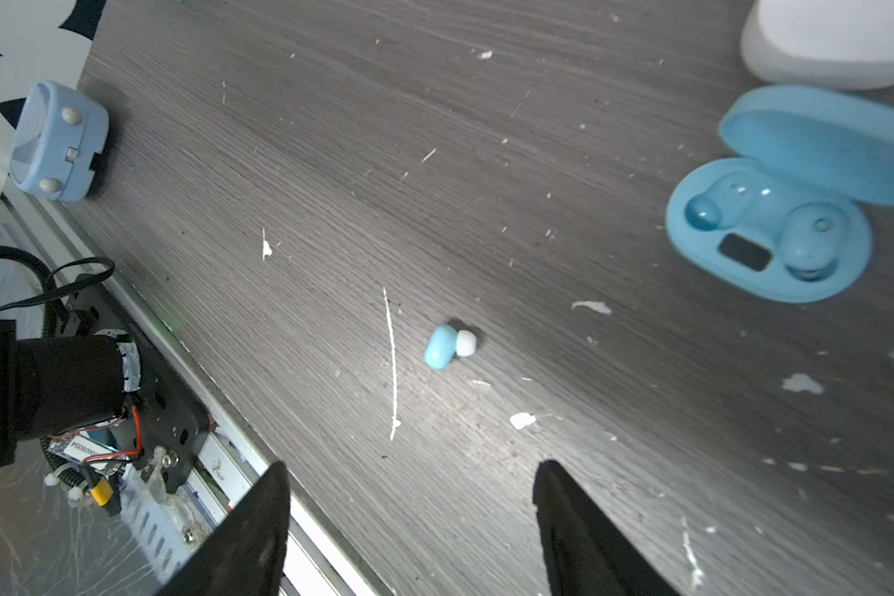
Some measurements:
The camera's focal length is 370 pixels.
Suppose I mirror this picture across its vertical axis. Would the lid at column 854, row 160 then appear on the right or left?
left
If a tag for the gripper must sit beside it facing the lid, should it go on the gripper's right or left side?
right
